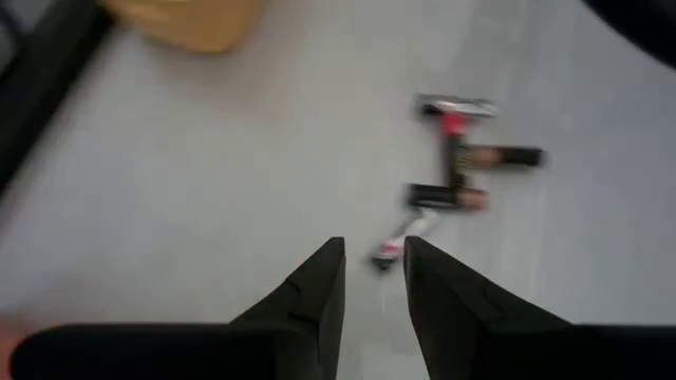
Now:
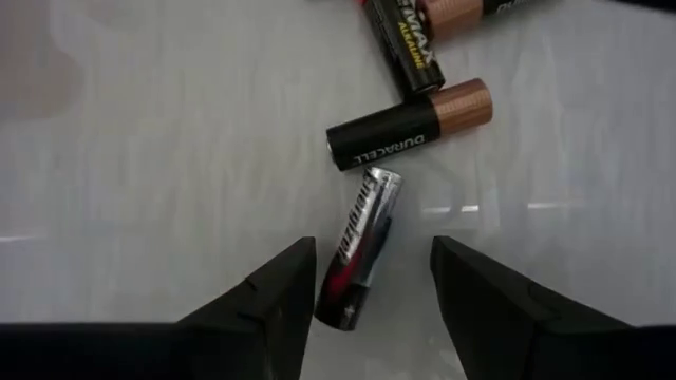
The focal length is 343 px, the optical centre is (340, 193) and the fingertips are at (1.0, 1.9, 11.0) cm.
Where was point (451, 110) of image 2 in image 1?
[465, 197]
